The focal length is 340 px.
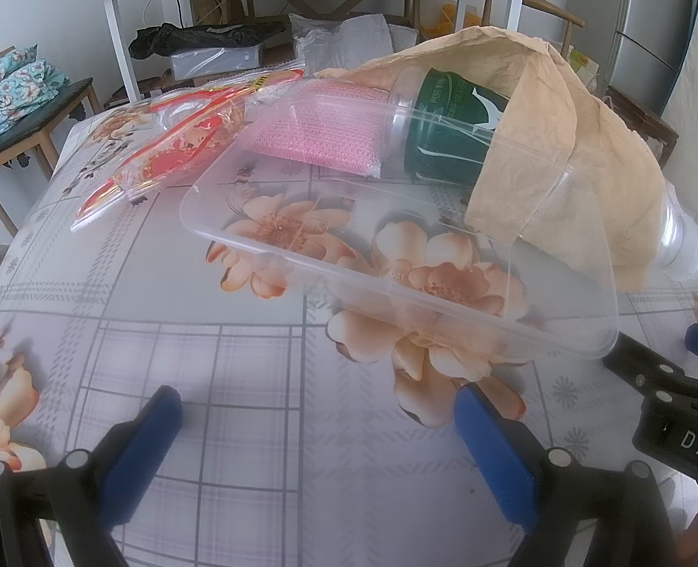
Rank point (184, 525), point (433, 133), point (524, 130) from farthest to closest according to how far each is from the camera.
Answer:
1. point (433, 133)
2. point (524, 130)
3. point (184, 525)

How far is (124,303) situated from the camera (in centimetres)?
14.1

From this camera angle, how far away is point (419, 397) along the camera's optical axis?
124 millimetres

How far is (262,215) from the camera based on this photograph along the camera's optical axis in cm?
17.8

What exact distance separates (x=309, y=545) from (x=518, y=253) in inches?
6.80

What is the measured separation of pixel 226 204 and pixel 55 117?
936 millimetres

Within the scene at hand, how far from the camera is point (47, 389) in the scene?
0.11m

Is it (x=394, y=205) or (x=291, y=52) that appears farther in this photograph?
(x=291, y=52)

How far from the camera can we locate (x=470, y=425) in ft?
0.31

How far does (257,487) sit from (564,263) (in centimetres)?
19.4

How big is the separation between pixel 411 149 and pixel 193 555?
0.720ft

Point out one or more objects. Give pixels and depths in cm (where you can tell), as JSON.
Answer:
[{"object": "red snack wrapper", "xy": [179, 139], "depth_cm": 14.4}, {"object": "pink packet", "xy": [316, 129], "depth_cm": 18.7}, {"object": "crumpled tan paper", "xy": [584, 156]}, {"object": "green label", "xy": [447, 129], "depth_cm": 16.8}, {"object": "clear plastic container", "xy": [403, 254]}]

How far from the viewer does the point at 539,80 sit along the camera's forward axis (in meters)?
0.14

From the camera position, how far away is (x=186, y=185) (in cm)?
19.6

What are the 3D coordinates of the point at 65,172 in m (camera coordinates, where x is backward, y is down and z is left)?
(-0.217, -0.108, 0.257)

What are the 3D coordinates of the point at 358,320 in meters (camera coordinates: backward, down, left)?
(-0.144, 0.016, -0.004)

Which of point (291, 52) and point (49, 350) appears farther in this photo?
point (291, 52)

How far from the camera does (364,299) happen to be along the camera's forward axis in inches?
5.47
